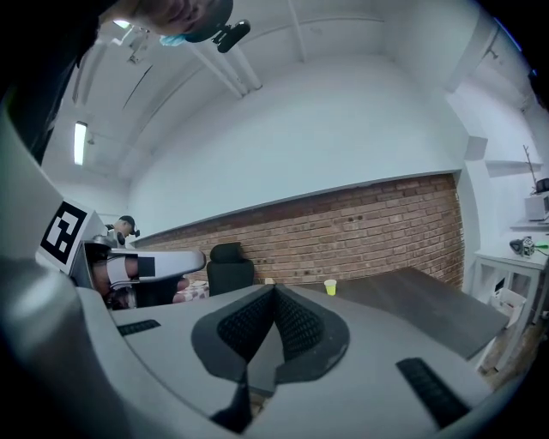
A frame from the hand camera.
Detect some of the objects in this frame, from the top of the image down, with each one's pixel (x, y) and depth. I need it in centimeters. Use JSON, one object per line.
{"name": "black office chair", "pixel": [228, 270], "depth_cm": 99.1}
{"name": "yellow-green cup", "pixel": [330, 285], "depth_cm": 65.8}

